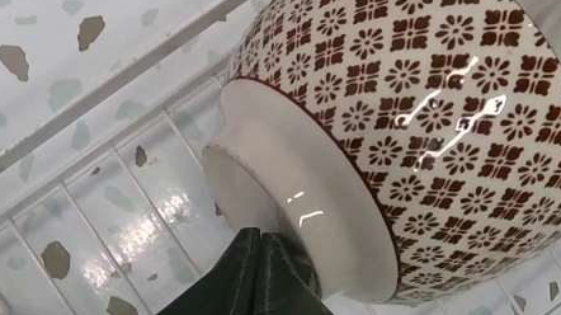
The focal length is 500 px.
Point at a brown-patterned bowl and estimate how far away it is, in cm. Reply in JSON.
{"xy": [402, 134], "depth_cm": 10.5}
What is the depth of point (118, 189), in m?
0.248
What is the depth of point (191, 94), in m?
0.249
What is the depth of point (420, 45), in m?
0.106
